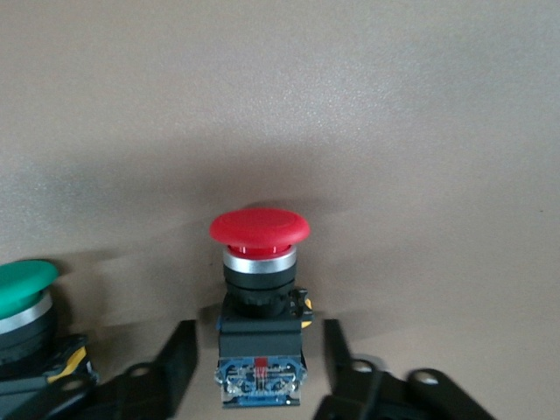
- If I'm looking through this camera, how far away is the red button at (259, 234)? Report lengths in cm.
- 12.7 cm
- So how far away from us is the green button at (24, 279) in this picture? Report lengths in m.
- 0.135 m
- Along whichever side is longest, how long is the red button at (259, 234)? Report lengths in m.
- 0.039 m
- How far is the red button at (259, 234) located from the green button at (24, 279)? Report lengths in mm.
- 98 mm
